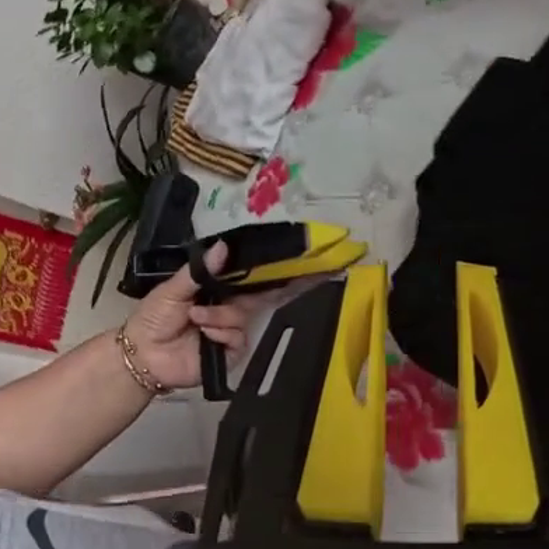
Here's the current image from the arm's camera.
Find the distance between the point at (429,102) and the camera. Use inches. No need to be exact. 12 in from the camera.
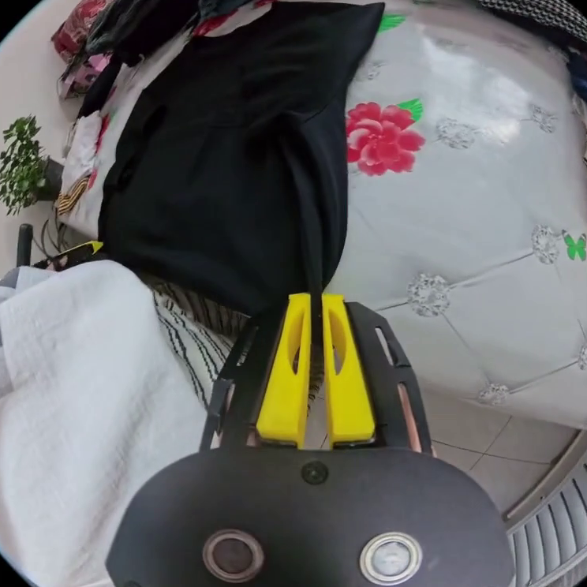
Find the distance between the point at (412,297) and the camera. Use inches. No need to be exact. 6 in from the camera.
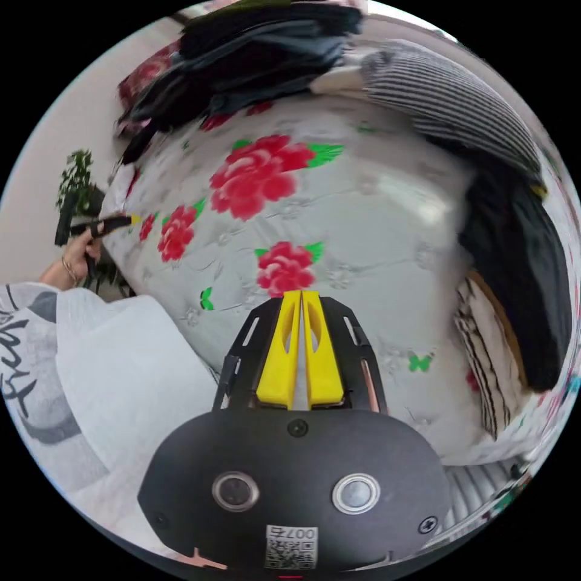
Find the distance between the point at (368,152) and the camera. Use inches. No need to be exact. 7 in from the camera.
